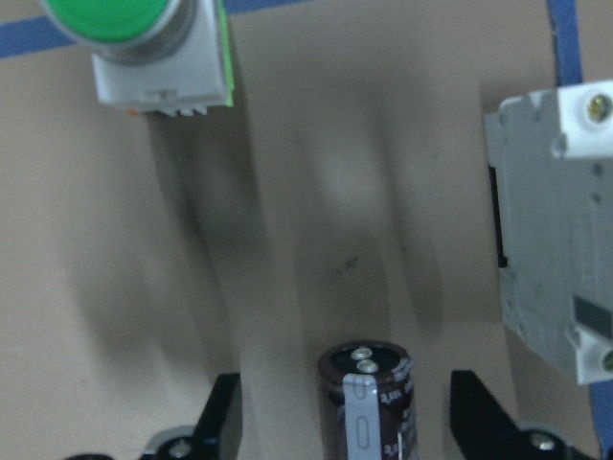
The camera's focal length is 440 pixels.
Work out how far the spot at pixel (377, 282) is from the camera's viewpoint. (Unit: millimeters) 156 millimeters
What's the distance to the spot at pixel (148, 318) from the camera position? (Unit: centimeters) 15 centimeters
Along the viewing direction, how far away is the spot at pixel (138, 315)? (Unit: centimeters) 15 centimeters
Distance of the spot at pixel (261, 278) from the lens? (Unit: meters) 0.15 meters
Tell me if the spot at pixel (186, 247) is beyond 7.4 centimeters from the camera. Yes
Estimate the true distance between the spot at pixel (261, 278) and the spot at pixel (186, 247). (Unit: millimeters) 27 millimeters
